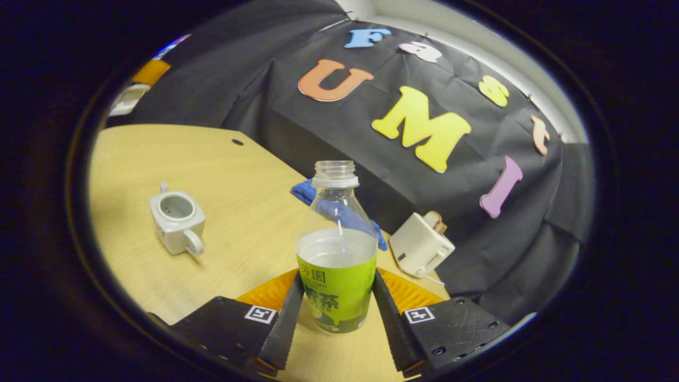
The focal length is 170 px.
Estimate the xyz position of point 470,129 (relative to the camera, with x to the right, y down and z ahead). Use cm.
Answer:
(56.0, -32.5, 52.2)

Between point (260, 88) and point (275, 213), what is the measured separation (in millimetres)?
923

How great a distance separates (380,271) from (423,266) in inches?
15.01

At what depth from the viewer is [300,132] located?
0.685 meters

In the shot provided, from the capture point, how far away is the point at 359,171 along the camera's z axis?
25.14 inches

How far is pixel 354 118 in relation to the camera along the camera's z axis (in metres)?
0.633

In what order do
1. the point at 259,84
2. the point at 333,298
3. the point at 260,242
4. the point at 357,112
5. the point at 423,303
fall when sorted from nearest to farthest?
the point at 423,303 < the point at 333,298 < the point at 260,242 < the point at 357,112 < the point at 259,84

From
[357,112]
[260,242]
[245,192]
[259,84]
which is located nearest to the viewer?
[260,242]

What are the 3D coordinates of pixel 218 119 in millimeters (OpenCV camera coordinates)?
(-787, -555, 770)

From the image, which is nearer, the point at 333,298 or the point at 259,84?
the point at 333,298

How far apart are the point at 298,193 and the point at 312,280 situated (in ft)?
1.274

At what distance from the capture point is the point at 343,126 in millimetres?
644

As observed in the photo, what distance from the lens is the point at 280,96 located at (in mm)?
703

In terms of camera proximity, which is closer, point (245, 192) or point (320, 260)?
point (320, 260)

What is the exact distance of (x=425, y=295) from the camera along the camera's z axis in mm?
81

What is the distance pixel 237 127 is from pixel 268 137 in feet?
0.981

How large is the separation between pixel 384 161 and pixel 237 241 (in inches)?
22.17

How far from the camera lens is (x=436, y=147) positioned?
0.571m

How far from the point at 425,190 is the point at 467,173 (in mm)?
206

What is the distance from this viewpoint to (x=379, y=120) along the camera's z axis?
61.6cm

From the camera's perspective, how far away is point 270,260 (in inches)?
8.95

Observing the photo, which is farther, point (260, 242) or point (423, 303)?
point (260, 242)

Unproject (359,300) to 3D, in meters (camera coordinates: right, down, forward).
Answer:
(0.014, 0.095, 0.111)
